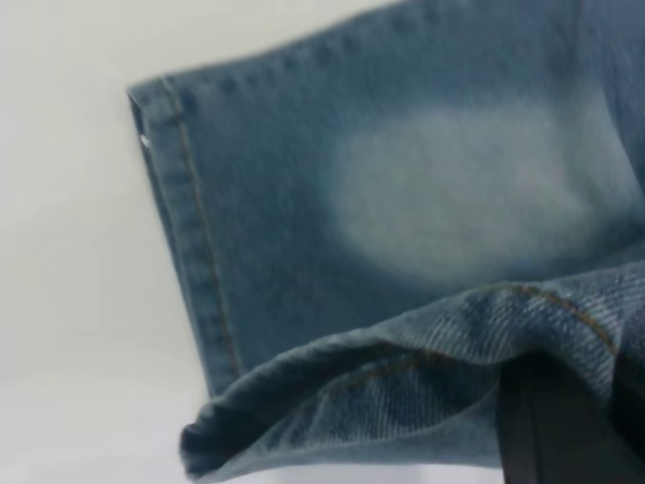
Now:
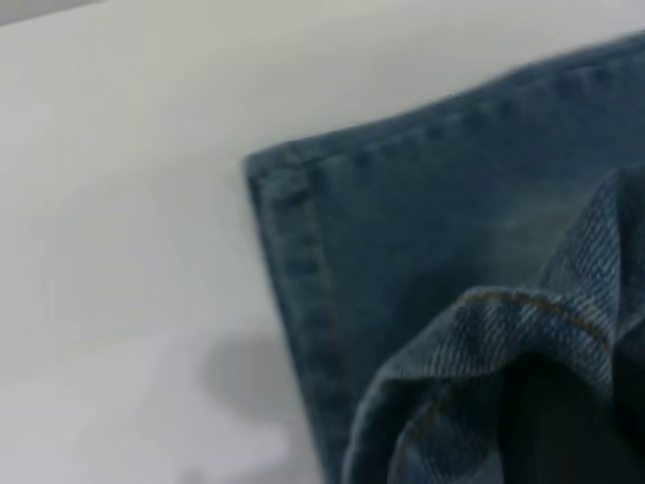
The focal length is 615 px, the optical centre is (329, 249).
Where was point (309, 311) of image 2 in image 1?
[187, 213]
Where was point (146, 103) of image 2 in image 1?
[44, 50]
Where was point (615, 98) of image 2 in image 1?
[441, 34]
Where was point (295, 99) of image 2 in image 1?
[175, 43]
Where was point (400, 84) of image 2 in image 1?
[266, 29]
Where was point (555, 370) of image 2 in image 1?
on the gripper
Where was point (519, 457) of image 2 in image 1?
on the gripper
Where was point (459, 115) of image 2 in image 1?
[312, 51]
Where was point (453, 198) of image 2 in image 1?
[306, 117]
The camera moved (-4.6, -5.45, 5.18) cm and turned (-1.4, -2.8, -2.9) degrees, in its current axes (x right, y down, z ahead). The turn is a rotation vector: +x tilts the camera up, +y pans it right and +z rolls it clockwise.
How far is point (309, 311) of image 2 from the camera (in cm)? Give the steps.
In image 1: (187, 213)
Lens distortion: small
Corrected for the turn = (187, 213) rotated by (1.4, 2.8, 2.9) degrees = (220, 192)
Disparity in y = 192 - 311 = -119 px
Pixels from centre = 192 - 249 = -57 px
Depth = (focal length * move down - pixels from centre * move ahead) / disparity = (615 * (-5.45) - (-57) * 5.18) / (-119) = (-3351.75 - (-295.26)) / (-119) = -3056.49 / (-119) = 25.7 cm
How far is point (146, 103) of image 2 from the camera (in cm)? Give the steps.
In image 1: (44, 50)
Lens distortion: small
Corrected for the turn = (44, 50) rotated by (1.4, 2.8, 2.9) degrees = (88, 24)
Disparity in y = 24 - 103 = -79 px
Pixels from centre = 24 - 249 = -225 px
Depth = (focal length * move down - pixels from centre * move ahead) / disparity = (615 * (-5.45) - (-225) * 5.18) / (-79) = (-3351.75 - (-1165.5)) / (-79) = -2186.25 / (-79) = 27.7 cm
